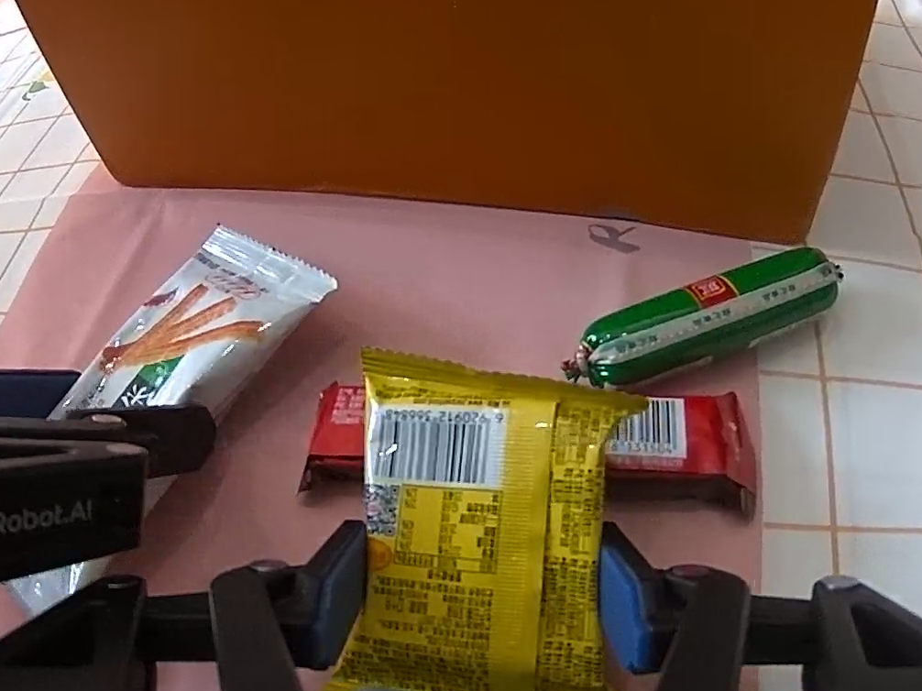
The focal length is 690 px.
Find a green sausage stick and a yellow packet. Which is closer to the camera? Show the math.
Green sausage stick: pixel (732, 310), depth ≈ 18.3 cm
Yellow packet: pixel (483, 471), depth ≈ 13.4 cm
Depths: 13.4 < 18.3
Closer to the camera: yellow packet
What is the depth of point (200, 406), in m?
0.167
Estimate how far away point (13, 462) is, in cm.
9.2
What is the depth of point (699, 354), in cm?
18.7
